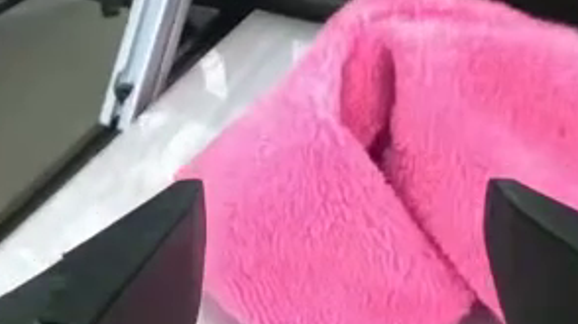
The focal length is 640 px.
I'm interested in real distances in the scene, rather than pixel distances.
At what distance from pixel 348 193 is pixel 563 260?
86 mm

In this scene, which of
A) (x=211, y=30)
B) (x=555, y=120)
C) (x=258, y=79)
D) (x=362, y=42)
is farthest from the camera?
(x=211, y=30)

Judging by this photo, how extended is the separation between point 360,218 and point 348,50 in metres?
0.04

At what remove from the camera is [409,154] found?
0.17 meters

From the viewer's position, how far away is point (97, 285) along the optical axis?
7.0 centimetres

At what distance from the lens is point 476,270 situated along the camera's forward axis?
17.5cm

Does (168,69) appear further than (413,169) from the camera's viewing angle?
Yes

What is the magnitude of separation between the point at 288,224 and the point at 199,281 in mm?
75

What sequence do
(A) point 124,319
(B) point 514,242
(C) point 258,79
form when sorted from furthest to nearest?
(C) point 258,79, (B) point 514,242, (A) point 124,319

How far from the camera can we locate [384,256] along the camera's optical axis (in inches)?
6.79

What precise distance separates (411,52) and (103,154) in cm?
15.3

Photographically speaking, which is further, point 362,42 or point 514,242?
point 362,42

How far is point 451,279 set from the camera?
7.10 inches

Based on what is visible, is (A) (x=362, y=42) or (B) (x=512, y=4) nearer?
(A) (x=362, y=42)

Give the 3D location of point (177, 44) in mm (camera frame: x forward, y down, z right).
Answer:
(310, -58, -55)

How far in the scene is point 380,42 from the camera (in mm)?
166

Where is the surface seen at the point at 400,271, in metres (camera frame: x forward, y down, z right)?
(0.175, 0.029, 0.030)

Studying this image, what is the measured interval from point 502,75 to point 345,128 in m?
0.05

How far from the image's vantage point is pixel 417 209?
17.3 centimetres

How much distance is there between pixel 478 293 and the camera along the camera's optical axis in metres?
0.18

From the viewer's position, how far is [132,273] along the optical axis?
0.237ft

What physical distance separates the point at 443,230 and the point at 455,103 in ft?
0.11

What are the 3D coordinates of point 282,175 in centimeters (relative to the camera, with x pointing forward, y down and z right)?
(17.1, 0.3, -0.2)
